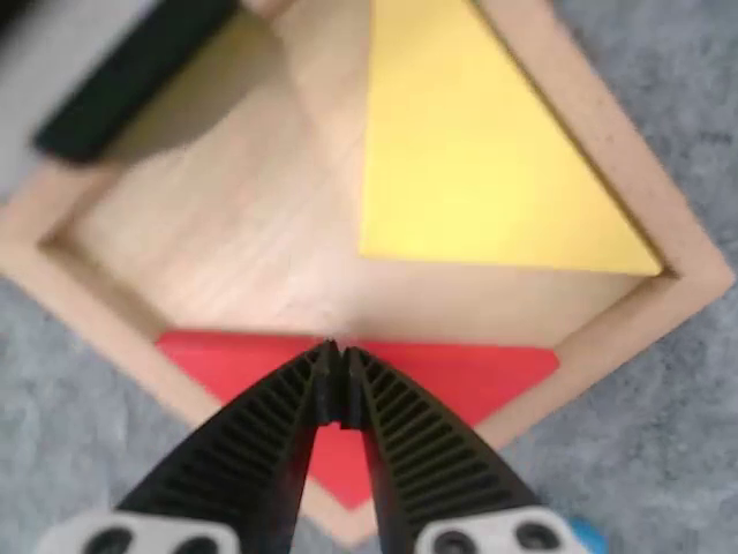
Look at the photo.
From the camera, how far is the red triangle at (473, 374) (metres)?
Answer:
0.132 m
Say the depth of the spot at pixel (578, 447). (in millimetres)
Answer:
149 mm
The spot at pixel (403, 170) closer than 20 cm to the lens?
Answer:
yes
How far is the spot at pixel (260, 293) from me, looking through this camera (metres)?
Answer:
0.127 m
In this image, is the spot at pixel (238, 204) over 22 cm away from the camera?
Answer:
no
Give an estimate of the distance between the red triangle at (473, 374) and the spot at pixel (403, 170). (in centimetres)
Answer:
5.5 cm
